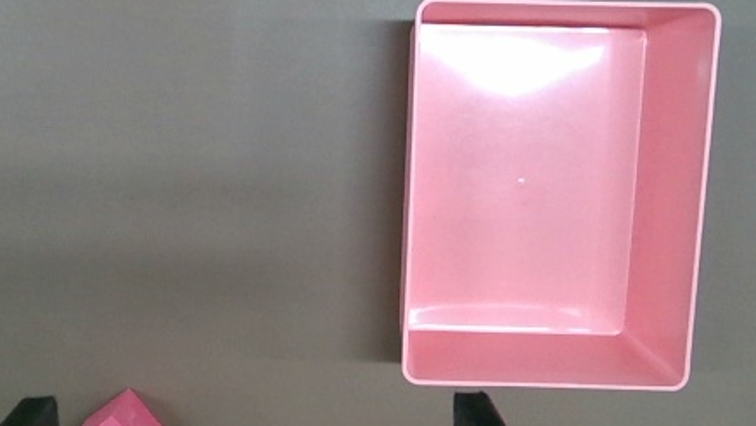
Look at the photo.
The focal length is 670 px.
The span of the pink bin from edge to edge is 25.3 cm.
The distance between the lens and the pink bin is 63.6 cm.
